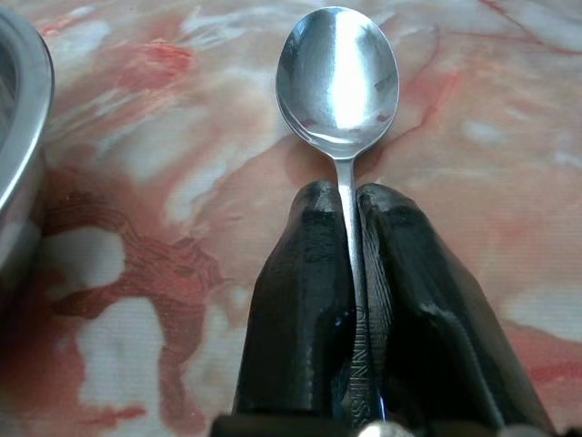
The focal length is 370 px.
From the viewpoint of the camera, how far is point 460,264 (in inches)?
3.00

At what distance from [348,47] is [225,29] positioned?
2.88 inches

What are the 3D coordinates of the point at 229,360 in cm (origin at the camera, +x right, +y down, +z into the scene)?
(-1.5, 3.4, 8.7)

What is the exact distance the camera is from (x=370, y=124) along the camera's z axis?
0.413 ft

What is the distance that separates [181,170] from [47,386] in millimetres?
69

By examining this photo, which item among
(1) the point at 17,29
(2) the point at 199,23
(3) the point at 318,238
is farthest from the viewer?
(2) the point at 199,23

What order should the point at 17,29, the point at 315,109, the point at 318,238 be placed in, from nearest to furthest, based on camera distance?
the point at 318,238 < the point at 17,29 < the point at 315,109

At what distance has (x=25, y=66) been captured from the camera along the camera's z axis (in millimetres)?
89

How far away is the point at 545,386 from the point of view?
0.08 metres

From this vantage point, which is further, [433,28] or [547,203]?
[433,28]

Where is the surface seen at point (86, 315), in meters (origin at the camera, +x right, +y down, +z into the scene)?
(-0.052, 0.026, 0.094)

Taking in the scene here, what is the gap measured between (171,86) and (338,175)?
0.09 meters

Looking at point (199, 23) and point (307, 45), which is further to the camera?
point (199, 23)

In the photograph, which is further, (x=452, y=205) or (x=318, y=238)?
(x=452, y=205)

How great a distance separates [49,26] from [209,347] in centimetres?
19.0

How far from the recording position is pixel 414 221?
3.24 inches

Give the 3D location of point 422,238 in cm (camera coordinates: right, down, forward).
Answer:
(2.7, 0.5, 7.6)

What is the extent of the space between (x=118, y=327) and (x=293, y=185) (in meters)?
0.06

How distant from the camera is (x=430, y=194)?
11.1 centimetres

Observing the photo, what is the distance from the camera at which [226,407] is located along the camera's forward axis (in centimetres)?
7.9

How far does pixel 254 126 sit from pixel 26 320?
0.09 meters

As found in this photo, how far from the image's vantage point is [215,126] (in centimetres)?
13.6

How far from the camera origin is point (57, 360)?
0.09 metres
